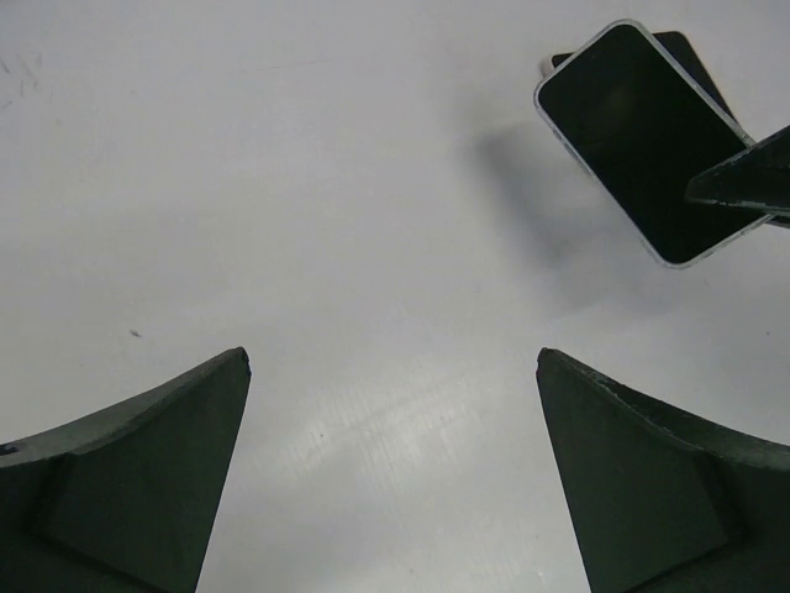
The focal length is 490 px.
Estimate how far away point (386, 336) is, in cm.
32.4
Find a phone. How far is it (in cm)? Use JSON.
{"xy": [621, 104], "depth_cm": 29.2}
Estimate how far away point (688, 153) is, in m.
0.276
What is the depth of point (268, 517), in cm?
27.4
